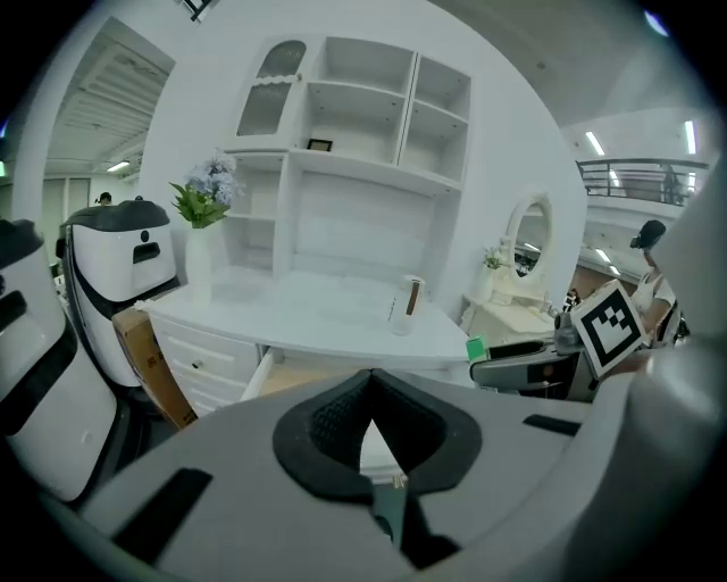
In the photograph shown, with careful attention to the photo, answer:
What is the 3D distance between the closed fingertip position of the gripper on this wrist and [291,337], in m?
0.309

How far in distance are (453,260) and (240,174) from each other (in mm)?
1197

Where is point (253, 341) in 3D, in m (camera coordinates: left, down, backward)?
(0.247, 0.118, -0.332)

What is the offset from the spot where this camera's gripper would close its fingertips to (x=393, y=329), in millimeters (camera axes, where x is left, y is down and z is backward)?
(-68, 56, -341)

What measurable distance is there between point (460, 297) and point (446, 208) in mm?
601

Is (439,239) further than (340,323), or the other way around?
(439,239)

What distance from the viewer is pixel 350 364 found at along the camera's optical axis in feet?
1.391

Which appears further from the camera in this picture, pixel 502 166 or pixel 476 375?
pixel 502 166

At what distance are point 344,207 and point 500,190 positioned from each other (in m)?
0.987

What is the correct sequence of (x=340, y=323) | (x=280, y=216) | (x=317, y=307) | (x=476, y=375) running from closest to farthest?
(x=476, y=375), (x=340, y=323), (x=317, y=307), (x=280, y=216)

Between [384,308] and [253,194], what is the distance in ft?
2.787

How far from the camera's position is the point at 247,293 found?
49.6cm

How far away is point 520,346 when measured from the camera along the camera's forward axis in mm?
189

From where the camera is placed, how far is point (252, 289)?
534 mm

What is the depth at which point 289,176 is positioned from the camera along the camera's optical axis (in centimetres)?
55.7

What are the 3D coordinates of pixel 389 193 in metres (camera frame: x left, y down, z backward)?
(-0.119, -0.482, -0.801)

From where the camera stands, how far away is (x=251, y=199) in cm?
72.0

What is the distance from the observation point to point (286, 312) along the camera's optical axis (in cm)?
45.3

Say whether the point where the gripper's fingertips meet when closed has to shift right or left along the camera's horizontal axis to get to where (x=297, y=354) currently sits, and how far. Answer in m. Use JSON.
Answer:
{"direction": "left", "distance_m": 0.180}

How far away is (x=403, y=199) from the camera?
817 mm

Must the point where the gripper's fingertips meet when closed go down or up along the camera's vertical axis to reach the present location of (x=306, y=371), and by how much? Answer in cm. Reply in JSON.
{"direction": "down", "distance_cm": 14.4}

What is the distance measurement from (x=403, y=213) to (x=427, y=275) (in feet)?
1.143

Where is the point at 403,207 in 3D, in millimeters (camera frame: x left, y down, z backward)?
(-199, -423, -831)

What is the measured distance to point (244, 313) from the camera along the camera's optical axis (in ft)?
1.307

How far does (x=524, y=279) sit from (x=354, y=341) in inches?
53.82

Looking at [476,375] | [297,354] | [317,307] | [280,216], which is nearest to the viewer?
[476,375]

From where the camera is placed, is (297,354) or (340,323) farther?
(340,323)
